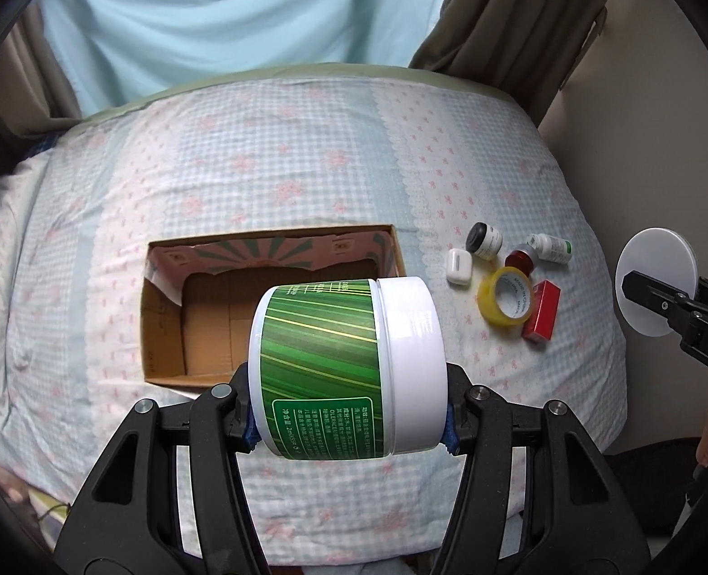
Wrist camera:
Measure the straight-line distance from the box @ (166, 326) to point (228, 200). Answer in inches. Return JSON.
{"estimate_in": 8.9}
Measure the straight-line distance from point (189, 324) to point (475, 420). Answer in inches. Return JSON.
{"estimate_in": 15.1}
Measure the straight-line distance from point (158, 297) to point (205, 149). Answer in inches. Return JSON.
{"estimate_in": 12.3}
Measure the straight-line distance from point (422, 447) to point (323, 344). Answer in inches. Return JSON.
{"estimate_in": 1.9}
